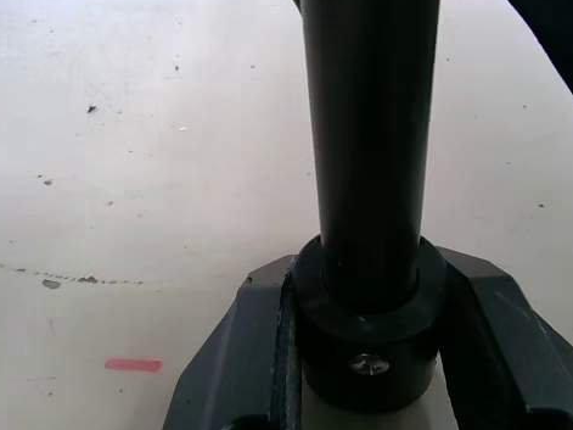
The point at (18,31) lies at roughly 0.198 m from the camera.
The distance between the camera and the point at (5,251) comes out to 0.124 m.
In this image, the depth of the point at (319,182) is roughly 0.070 m.
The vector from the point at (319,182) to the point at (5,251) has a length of 0.093 m.
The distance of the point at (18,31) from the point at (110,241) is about 0.125 m.
